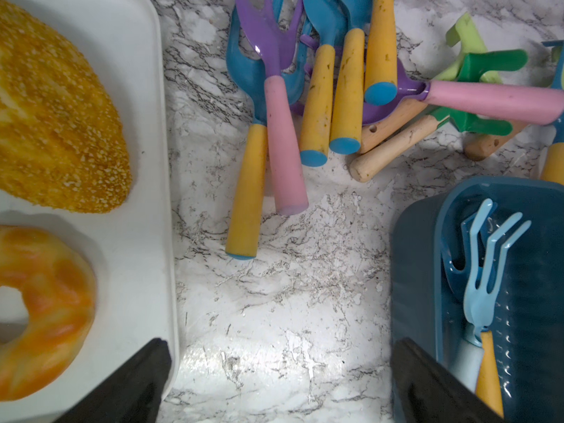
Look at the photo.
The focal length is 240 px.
How far away does the spot at x=493, y=77 sit from the point where this was shot? (in mm)
Answer:
The spot at x=493, y=77 sits 233mm from the camera.
How far away does the spot at x=188, y=367 sit from the point where this was shot? (in mm)
Answer:
The spot at x=188, y=367 sits 184mm from the camera.
How far away does the spot at x=354, y=62 sit from the point where this was shot? (in mm)
Answer:
The spot at x=354, y=62 sits 200mm from the camera.
How far away does the spot at x=289, y=333 sit from the point where this was shot? (in mm)
Answer:
The spot at x=289, y=333 sits 204mm from the camera.
How far away does the spot at x=258, y=333 sit from the point where this was shot? (in mm)
Answer:
The spot at x=258, y=333 sits 198mm from the camera.
How far away does the spot at x=421, y=59 sit from the point where this was shot? (in mm)
Answer:
The spot at x=421, y=59 sits 258mm from the camera.
